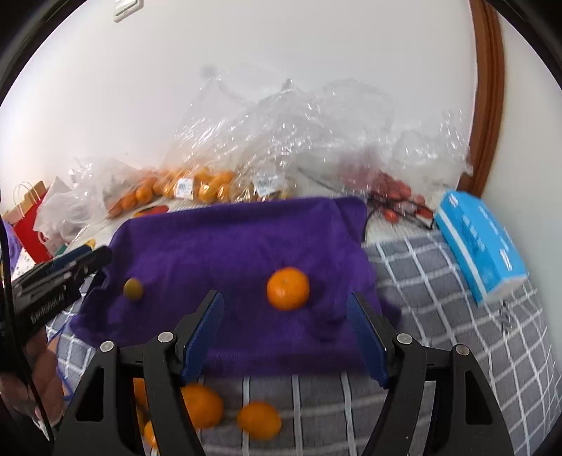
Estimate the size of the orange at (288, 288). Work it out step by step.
Actual size ~ 4.0 cm
Edge pixels: (288, 267), (288, 310)
Size in pixels = 310 - 267 = 43 px
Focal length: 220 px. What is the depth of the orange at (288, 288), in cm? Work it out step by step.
Distance from the camera = focal length * actual size / size in pixels = 220 * 4.0 / 43 = 20.5 cm
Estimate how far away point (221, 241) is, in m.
0.283
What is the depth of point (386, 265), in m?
0.243
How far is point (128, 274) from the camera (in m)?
0.242
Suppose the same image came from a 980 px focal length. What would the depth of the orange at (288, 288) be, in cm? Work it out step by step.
Distance from the camera = focal length * actual size / size in pixels = 980 * 4.0 / 43 = 91.2 cm
